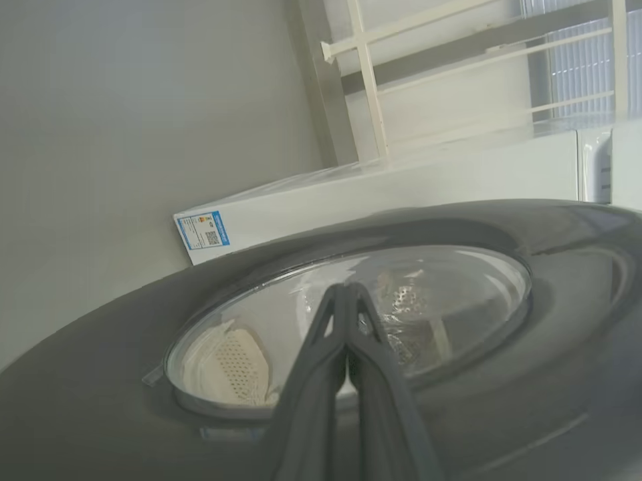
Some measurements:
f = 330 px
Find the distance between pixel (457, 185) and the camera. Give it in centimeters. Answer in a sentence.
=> The z-distance from the camera to pixel (457, 185) is 40.1 centimeters.
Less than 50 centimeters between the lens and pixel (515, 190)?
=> yes
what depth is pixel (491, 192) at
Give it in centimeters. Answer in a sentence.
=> The distance between the lens and pixel (491, 192) is 39.1 centimeters.
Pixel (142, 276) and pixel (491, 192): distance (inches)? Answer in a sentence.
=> distance from pixel (142, 276) to pixel (491, 192) is roughly 22.6 inches
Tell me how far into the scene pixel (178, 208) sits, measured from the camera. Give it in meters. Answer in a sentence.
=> Relative to the camera, pixel (178, 208) sits at a depth of 0.677 meters.
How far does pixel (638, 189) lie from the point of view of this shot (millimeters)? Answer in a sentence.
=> The depth of pixel (638, 189) is 326 millimeters.
